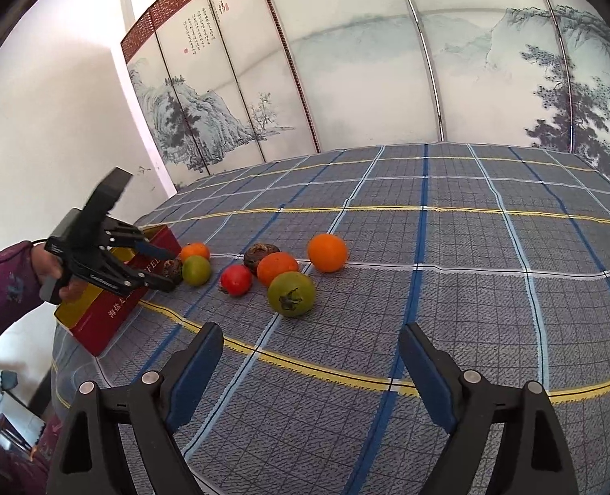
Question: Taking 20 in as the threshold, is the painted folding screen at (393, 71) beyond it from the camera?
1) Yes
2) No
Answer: 1

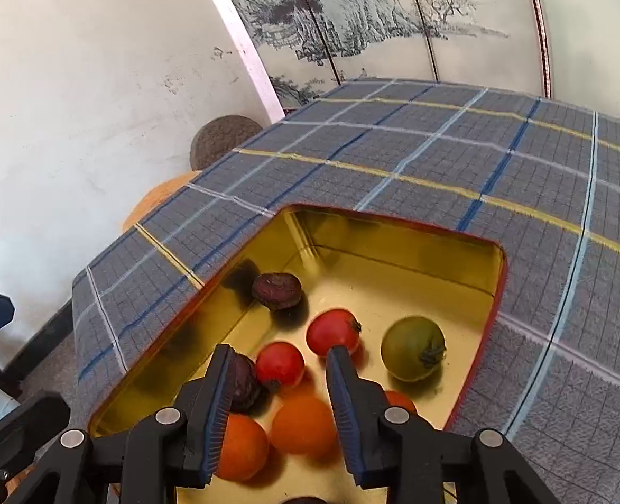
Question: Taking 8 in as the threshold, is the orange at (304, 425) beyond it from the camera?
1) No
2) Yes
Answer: 1

